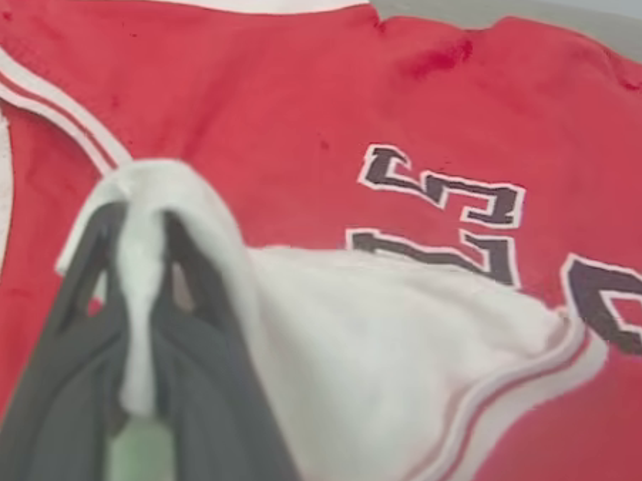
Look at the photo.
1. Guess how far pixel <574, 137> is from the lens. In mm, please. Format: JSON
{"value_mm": 324}
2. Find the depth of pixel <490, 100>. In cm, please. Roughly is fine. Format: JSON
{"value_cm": 33}
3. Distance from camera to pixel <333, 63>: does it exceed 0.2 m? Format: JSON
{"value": true}
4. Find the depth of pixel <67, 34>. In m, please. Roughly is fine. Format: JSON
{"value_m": 0.25}
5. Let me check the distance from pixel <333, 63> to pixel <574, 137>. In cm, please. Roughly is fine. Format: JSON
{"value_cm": 11}
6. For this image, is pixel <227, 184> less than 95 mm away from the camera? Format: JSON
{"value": false}
